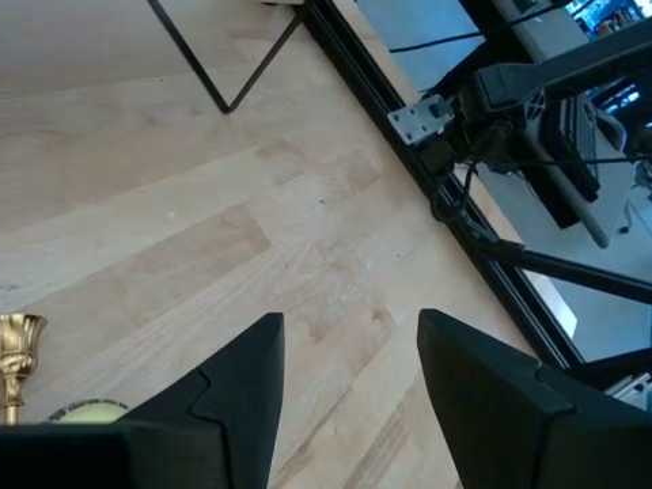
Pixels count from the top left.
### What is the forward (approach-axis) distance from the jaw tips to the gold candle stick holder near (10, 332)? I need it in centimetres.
10 cm

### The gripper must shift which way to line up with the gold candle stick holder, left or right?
left

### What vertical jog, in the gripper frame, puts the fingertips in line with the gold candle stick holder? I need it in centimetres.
6 cm down

